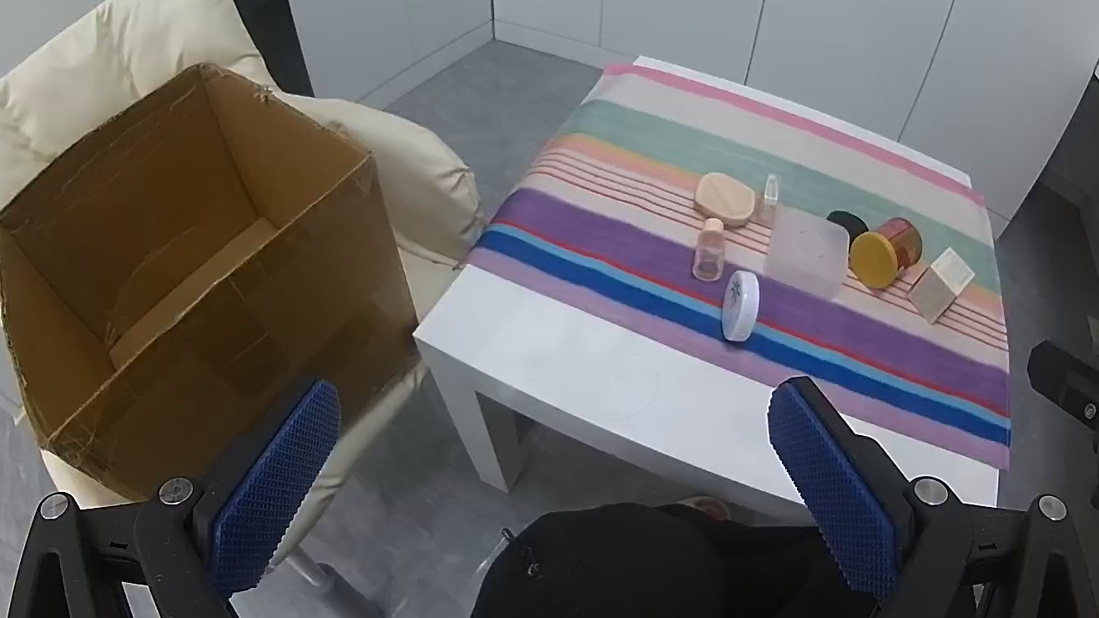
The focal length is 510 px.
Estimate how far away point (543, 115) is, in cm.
141.7
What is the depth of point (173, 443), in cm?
22.4
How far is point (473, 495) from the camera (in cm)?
72.9
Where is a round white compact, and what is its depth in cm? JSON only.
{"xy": [744, 289], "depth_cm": 37.5}
